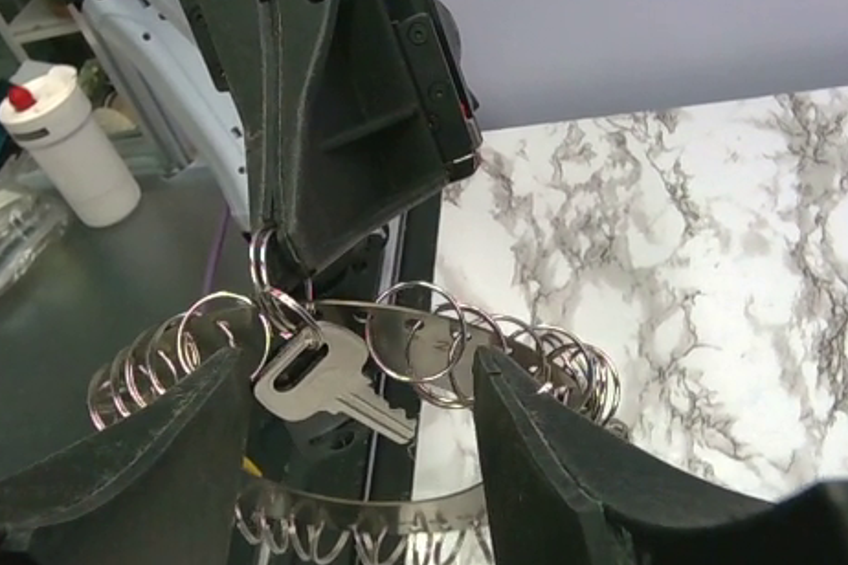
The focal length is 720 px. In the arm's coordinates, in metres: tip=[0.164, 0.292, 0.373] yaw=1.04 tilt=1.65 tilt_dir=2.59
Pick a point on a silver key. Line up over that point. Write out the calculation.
Silver key: at (336, 386)
Where the gripper would land: (364, 374)
Error right in the picture ~ -0.008 m
Error up in the picture ~ 0.002 m
Picture right, in the arm's axes = (cos(yaw), sin(yaw)) = (cos(1.04), sin(1.04)) = (0.506, 0.862)
Picture up, in the arm's axes = (-sin(yaw), cos(yaw)) = (-0.862, 0.506)
Move = error right * picture right + error up * picture up = -0.008 * (0.506, 0.862) + 0.002 * (-0.862, 0.506) = (-0.006, -0.006) m
New position = tip + move = (0.164, 0.292) + (-0.006, -0.006) = (0.158, 0.286) m
Distance to move = sqrt((-0.006)**2 + (-0.006)**2) = 0.008 m
Already lined up (within 0.02 m)? 0.008 < 0.02, so yes
